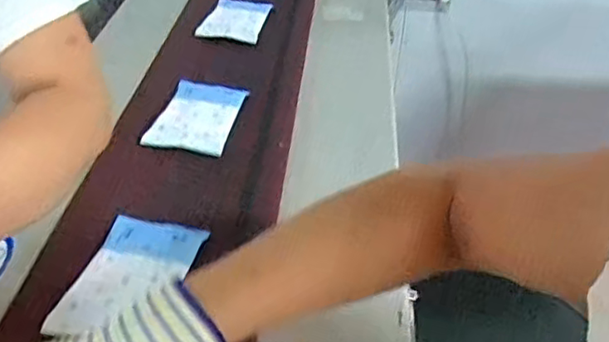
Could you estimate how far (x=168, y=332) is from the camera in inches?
12.91

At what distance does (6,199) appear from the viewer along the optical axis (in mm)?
477

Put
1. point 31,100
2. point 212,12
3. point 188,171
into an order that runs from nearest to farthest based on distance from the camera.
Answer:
point 31,100
point 188,171
point 212,12

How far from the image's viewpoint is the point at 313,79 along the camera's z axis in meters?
1.305

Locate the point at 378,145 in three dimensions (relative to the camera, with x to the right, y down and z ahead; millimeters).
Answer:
(165, -57, 1346)

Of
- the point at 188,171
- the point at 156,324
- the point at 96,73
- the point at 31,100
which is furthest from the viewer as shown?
the point at 188,171

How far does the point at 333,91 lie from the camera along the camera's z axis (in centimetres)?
132.0

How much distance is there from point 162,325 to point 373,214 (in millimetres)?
133

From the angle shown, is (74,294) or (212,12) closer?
(74,294)

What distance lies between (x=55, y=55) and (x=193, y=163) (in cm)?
18.9

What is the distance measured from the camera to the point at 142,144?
675 mm

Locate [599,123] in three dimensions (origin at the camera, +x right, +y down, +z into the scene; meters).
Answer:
(0.741, -0.118, 1.493)

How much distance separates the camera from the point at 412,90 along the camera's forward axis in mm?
1406

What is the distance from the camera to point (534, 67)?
5.227 feet

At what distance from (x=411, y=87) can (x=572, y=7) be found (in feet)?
1.485

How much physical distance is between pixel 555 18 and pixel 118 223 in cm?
126.8

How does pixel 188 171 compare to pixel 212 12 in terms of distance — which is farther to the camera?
pixel 212 12

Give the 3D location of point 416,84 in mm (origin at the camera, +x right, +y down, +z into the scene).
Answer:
(258, -199, 1396)

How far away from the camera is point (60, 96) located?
0.505 m

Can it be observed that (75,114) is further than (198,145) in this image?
No

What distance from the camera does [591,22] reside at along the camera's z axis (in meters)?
1.497

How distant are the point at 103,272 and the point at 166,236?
0.203 ft

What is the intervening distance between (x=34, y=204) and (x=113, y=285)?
87 millimetres
